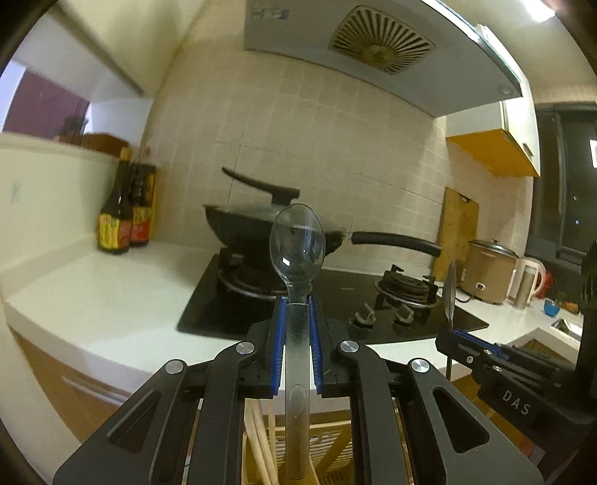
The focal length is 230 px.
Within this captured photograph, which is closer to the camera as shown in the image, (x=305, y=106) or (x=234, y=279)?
(x=234, y=279)

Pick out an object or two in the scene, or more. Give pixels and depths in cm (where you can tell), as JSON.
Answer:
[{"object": "white countertop", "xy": [111, 294], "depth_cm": 29.4}, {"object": "clear plastic spoon", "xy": [297, 244]}]

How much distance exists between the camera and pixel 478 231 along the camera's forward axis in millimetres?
1030

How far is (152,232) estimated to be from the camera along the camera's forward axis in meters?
0.673

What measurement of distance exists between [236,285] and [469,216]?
1.180 meters

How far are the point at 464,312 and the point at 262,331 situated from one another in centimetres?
69.5

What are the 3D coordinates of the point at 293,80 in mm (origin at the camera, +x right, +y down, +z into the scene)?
(-16, -615, 684)

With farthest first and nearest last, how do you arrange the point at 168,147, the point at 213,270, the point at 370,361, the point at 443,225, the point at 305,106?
the point at 443,225, the point at 305,106, the point at 168,147, the point at 213,270, the point at 370,361

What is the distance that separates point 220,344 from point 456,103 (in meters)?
1.105

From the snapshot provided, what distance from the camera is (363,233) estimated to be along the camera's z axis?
1.386 ft

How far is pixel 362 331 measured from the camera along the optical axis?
1.215ft

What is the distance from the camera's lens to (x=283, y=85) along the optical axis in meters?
0.681

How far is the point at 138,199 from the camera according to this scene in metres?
0.525

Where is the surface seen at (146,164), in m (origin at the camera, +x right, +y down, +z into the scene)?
(-0.441, -0.243, 0.530)

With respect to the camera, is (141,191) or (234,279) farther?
(141,191)

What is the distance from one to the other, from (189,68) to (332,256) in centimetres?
92.1

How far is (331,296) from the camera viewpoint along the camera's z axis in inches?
20.40

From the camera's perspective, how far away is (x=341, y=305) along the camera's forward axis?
47.5 cm
